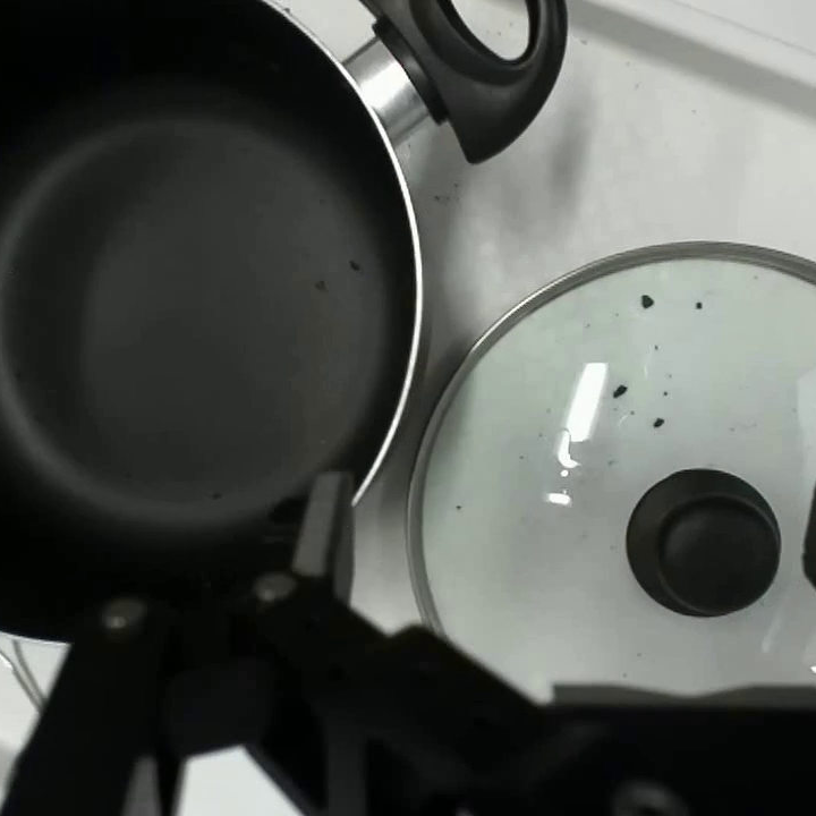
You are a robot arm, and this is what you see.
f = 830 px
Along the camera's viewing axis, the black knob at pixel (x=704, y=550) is 35 centimeters out.
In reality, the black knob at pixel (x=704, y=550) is 6 centimeters wide.
